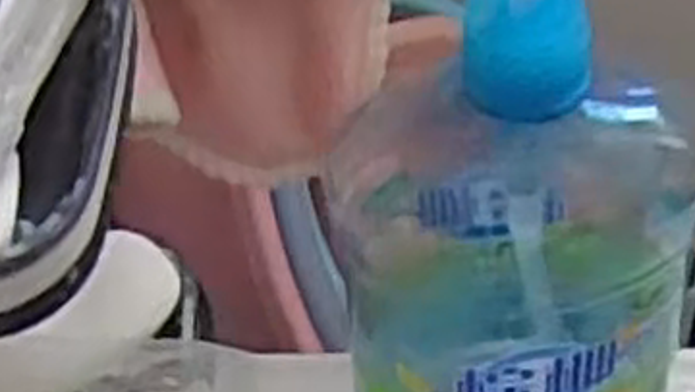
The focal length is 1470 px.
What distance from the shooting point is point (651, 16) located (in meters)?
1.128

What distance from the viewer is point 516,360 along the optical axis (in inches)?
17.62

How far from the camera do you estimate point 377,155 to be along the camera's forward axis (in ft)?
1.529

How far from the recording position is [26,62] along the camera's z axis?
0.344m

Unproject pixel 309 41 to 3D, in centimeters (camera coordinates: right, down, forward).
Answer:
(-1.5, -6.1, 58.6)

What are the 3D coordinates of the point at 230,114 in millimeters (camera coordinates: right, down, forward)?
(-48, -34, 612)

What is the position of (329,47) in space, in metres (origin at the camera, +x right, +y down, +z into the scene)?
(-0.007, -0.060, 0.590)

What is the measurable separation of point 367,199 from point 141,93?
99 millimetres

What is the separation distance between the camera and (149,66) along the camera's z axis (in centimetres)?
52.2

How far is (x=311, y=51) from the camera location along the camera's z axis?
0.591 m

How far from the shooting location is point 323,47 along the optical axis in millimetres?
590

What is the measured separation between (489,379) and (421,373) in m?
0.021

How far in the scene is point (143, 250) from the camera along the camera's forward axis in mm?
493

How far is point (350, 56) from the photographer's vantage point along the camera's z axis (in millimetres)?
597

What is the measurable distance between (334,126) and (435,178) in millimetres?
154

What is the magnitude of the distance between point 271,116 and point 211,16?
0.060 meters
